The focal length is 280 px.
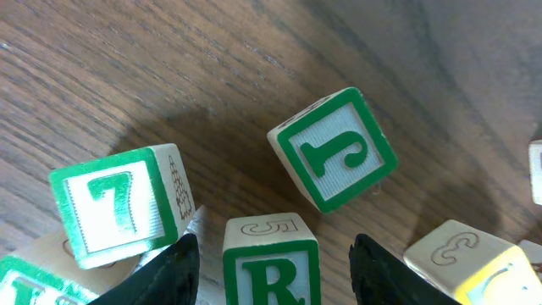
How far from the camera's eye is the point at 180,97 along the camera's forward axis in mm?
107

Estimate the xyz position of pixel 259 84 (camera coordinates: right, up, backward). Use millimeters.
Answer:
(-5, 27, -110)

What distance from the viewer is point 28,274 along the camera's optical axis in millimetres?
76

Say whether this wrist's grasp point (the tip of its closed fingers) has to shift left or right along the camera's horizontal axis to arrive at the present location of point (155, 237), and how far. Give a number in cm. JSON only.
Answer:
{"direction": "left", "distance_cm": 3.3}

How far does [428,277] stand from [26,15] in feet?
0.589

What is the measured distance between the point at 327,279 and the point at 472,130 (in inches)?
3.64

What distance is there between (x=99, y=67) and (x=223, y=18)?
5.1 centimetres

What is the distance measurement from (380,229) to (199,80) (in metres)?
0.098

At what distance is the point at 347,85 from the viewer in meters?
0.114

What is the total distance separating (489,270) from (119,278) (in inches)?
4.97

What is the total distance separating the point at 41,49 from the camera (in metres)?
0.100

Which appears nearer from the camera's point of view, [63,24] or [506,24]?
[63,24]

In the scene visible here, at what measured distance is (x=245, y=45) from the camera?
10.8 cm

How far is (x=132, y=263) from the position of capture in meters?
0.103

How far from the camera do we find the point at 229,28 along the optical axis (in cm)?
10.7

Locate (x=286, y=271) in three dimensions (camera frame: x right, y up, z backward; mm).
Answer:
(4, -37, -85)

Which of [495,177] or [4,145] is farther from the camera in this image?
[495,177]

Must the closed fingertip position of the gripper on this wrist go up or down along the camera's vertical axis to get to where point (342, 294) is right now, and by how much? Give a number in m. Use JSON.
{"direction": "down", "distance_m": 0.028}

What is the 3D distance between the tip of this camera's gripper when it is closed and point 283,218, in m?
0.015

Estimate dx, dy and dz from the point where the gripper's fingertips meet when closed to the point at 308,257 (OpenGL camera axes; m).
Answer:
(0.012, 0.001, 0.010)

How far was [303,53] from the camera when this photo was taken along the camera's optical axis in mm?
111

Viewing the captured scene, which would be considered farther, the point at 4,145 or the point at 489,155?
the point at 489,155

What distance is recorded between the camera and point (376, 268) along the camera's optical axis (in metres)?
0.073

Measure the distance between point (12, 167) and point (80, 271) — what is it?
2.08 inches

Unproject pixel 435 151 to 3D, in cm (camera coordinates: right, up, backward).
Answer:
(7.2, 0.1, -12.1)
